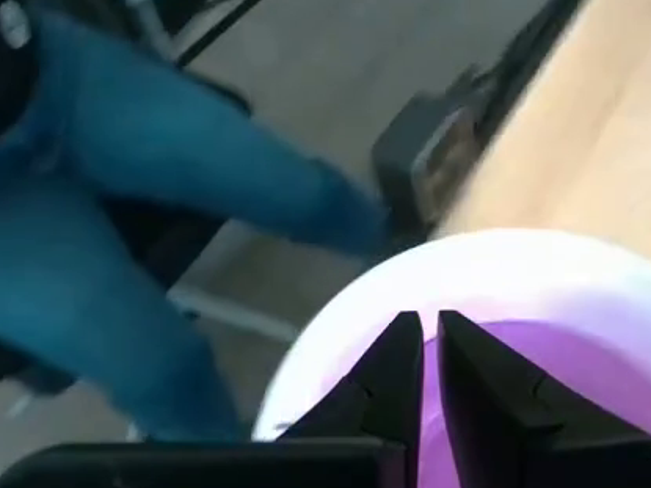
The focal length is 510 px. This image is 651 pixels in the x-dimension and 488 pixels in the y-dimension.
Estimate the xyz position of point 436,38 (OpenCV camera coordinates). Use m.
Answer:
(0.399, -0.732, 1.795)

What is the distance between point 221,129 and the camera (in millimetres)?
673

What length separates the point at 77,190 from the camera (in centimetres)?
65.2

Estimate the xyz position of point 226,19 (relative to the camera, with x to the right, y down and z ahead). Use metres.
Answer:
(-0.425, -0.985, 2.314)

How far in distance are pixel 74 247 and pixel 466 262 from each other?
1.711 ft

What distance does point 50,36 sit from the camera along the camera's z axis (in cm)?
64.1

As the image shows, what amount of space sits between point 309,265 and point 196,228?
42.7 centimetres

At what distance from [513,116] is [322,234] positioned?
18.28 inches

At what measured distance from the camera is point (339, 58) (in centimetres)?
187.7

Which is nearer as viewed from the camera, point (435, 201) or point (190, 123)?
point (435, 201)

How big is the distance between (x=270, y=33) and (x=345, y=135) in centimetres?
74.4

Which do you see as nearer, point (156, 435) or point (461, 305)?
point (461, 305)

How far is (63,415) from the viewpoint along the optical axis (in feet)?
3.912

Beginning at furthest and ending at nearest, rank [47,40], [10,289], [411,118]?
[47,40], [10,289], [411,118]

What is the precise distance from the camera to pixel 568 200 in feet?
0.836

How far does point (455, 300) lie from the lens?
0.184 metres

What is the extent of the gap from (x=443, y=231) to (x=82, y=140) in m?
0.532

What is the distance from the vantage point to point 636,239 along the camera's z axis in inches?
9.17

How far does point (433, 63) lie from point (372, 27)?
35.7 centimetres

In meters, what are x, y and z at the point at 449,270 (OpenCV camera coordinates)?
(0.046, 0.010, 0.187)

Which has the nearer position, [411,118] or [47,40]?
[411,118]

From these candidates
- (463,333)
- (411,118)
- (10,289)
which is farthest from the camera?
(10,289)

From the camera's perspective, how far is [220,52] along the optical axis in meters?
2.099
